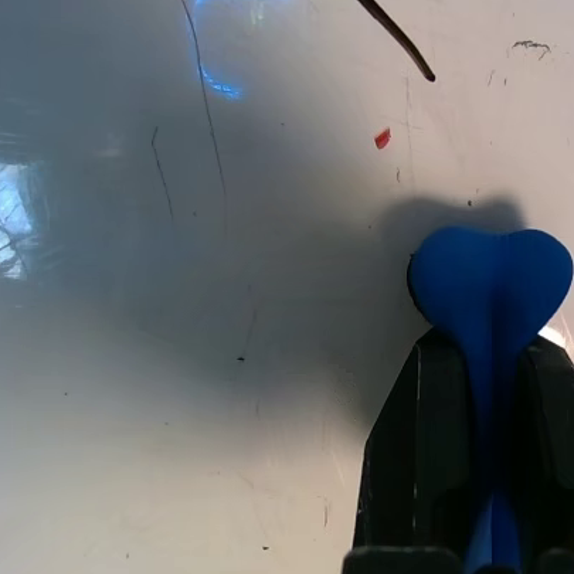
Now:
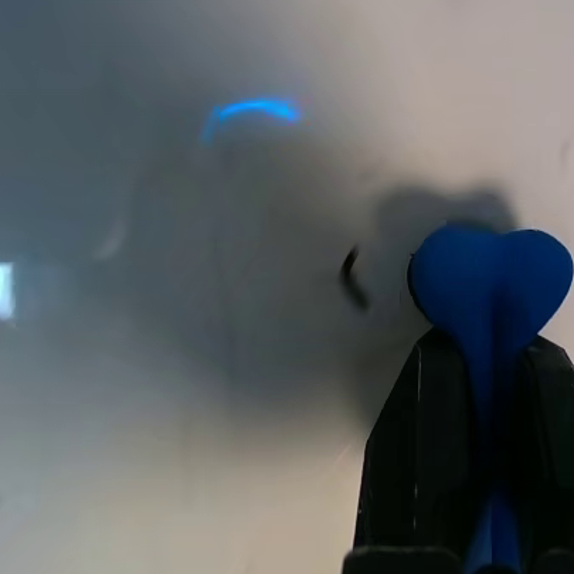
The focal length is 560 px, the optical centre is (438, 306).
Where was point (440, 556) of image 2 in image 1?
on the gripper
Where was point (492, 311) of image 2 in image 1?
moved
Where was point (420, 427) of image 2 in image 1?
on the gripper
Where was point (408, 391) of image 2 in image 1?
on the gripper
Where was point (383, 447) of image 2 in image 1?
on the gripper
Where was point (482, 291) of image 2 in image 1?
moved
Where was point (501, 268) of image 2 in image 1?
moved
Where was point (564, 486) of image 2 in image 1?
on the gripper
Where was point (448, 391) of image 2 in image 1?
on the gripper
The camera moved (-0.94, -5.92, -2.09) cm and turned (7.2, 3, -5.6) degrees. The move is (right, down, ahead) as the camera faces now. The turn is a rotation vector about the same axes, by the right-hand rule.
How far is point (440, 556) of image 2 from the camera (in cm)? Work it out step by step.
In image 1: it moves with the camera, so can't triangulate
Depth by eye ~ 6.4 cm
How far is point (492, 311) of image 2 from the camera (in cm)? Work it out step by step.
In image 1: it moved, so can't triangulate
Depth by eye ~ 11.6 cm
